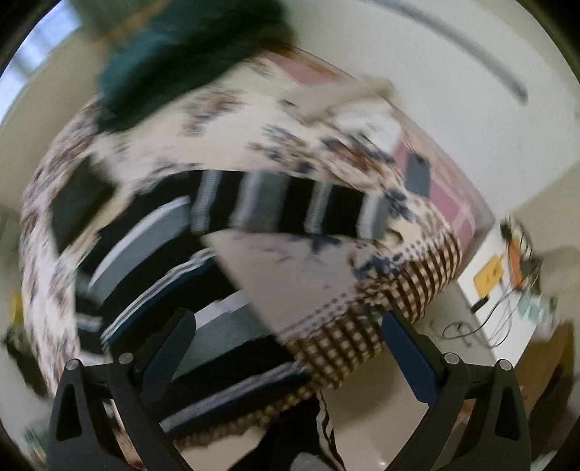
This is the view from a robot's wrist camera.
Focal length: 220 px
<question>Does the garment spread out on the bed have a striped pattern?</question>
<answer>Yes, it is striped.</answer>
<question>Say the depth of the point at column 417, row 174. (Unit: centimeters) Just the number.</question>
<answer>45.2</answer>
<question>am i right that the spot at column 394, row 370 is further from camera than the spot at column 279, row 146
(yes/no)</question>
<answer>Yes.</answer>
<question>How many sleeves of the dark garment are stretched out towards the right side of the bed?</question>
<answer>There is one sleeve stretched out towards the right.</answer>
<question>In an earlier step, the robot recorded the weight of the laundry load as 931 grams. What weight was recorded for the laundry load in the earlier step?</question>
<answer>931 grams</answer>
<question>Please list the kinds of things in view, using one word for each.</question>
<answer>Bed, bedsheet, garment, pillow, cable, table, floor, gripper</answer>
